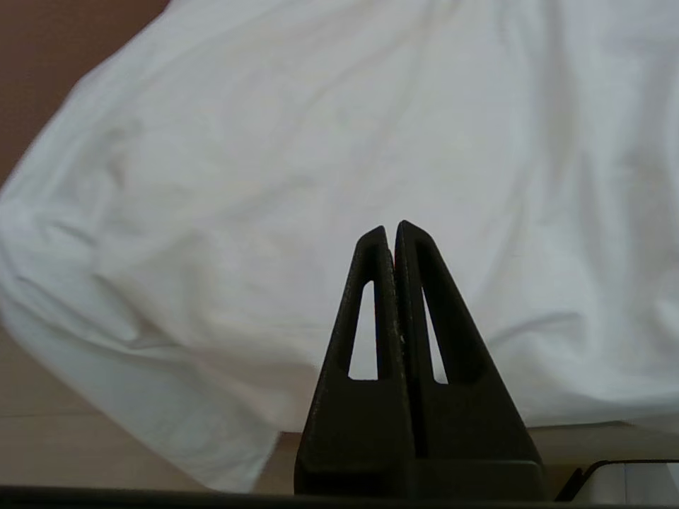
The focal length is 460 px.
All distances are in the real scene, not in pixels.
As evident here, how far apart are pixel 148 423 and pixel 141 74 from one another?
0.298m

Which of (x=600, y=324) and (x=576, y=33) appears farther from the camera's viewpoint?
(x=576, y=33)

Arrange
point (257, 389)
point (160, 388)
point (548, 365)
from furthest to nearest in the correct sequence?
point (160, 388), point (257, 389), point (548, 365)

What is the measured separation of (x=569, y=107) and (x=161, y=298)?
10.73 inches

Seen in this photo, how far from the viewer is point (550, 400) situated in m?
0.228

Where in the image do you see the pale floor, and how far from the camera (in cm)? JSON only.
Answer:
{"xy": [5, 439], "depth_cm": 80.7}

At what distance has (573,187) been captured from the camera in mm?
251

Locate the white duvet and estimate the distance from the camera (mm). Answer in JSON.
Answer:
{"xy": [393, 141], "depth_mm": 285}

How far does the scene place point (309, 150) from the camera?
0.288 meters

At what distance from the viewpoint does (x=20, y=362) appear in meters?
0.916

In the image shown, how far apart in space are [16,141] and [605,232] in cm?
144.9

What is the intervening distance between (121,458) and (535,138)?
797mm

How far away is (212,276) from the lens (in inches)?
10.86

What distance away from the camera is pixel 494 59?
302 millimetres

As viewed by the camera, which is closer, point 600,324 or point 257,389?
point 600,324

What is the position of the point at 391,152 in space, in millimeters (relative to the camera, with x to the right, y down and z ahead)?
(32, -62, 282)

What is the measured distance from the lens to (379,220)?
0.265m

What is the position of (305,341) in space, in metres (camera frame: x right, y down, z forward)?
(-0.018, 0.048, 0.252)

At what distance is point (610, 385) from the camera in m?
0.222
